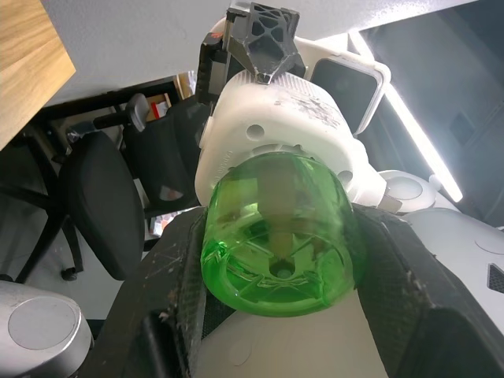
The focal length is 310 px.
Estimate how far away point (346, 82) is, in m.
0.17
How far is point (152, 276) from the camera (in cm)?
6.5
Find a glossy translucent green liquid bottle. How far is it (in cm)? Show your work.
Location: (284, 253)
Edges: (275, 316), (297, 155)
Span in pixels = sqrt((297 - 275)^2 + (316 - 155)^2) = 162 px
Physical span ≈ 4.5 cm
Depth = focal length * physical span / span in pixels = 310 * 4.5 / 162 = 8.6 cm
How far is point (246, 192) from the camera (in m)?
0.08
